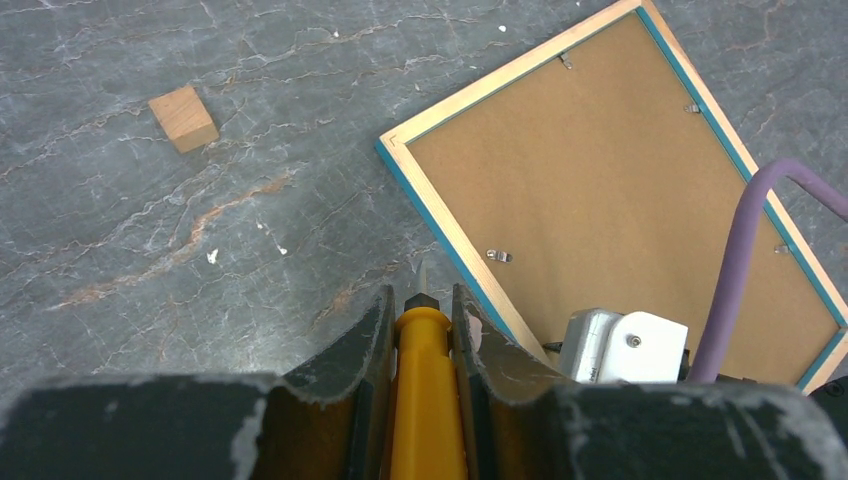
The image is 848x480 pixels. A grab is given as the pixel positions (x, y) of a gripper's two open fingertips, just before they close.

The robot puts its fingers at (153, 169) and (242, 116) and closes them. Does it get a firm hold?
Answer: Yes

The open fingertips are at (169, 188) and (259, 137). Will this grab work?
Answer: No

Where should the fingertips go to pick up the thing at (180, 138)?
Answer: [[152, 140], [224, 112]]

